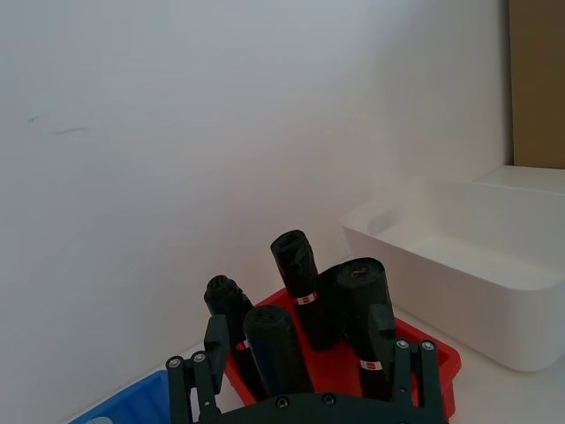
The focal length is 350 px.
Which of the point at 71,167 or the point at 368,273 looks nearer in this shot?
the point at 368,273

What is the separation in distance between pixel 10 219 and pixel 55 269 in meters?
0.078

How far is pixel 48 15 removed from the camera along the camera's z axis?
1.274ft

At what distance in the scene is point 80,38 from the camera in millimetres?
406

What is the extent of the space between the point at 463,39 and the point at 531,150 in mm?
302

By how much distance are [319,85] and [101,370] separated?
53.4cm

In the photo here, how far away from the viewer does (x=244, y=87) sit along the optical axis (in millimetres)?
510

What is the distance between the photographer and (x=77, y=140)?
420 mm

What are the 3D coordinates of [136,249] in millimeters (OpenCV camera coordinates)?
(-202, 58, 473)

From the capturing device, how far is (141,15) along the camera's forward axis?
432 millimetres

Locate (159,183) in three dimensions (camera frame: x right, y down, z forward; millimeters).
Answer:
(-171, -33, 474)

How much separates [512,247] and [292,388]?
391mm

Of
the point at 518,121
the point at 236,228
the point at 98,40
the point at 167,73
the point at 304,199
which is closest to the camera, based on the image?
the point at 98,40

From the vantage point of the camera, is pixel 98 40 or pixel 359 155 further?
pixel 359 155

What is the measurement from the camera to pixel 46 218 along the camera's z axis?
0.417 metres

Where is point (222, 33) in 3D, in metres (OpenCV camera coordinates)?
(-0.087, -0.243, 0.482)

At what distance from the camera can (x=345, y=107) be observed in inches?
23.66

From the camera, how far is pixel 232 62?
496 mm

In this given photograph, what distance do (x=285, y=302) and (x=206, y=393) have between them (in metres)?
0.349

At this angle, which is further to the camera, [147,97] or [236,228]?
[236,228]

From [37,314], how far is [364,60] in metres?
0.618

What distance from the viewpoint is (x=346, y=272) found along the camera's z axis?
0.317m

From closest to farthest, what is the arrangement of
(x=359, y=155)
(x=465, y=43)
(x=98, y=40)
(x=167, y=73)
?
(x=98, y=40), (x=167, y=73), (x=359, y=155), (x=465, y=43)
